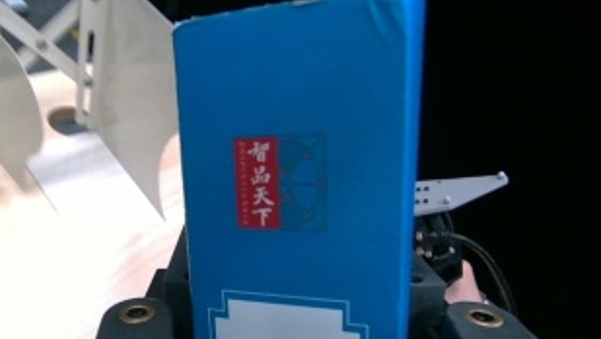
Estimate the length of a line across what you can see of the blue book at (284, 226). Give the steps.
Real size ~ 3.5 cm
Endpoints: (187, 226), (411, 226)
Apparent size = 411 - 187 = 224 px
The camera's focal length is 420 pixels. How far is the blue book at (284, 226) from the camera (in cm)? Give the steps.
Depth = focal length * real size / apparent size = 420 * 3.5 / 224 = 6.6 cm
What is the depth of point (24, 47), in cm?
34.4
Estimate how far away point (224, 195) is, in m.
0.067
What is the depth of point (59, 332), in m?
0.314
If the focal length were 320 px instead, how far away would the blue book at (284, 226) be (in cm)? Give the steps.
Depth = focal length * real size / apparent size = 320 * 3.5 / 224 = 5.0 cm
